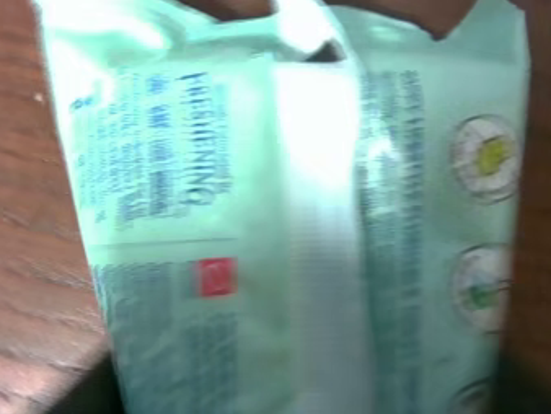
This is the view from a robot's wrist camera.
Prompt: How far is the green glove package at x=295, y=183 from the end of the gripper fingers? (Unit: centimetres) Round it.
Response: 4 cm.

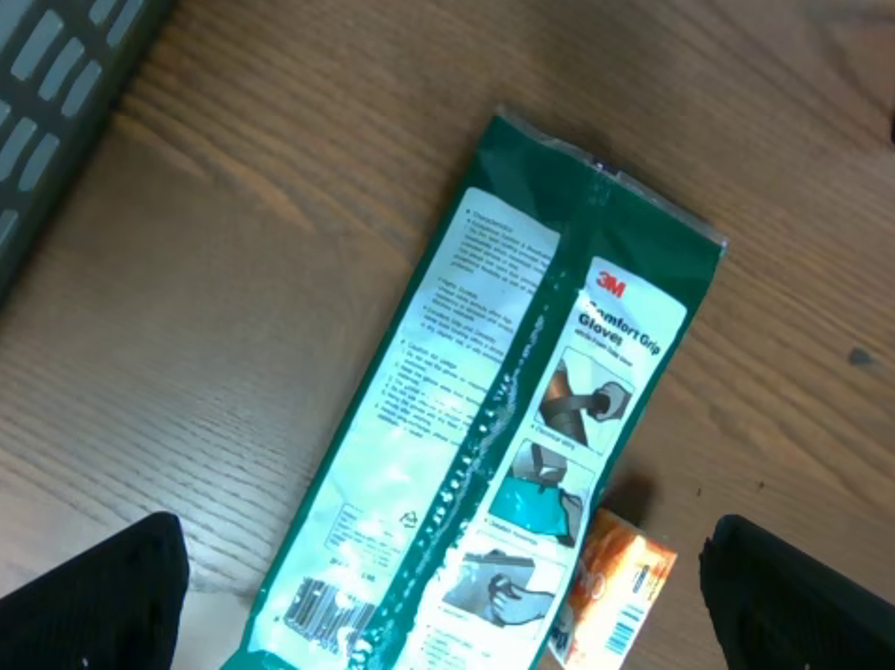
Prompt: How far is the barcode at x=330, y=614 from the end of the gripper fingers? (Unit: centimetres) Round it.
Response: 21 cm.

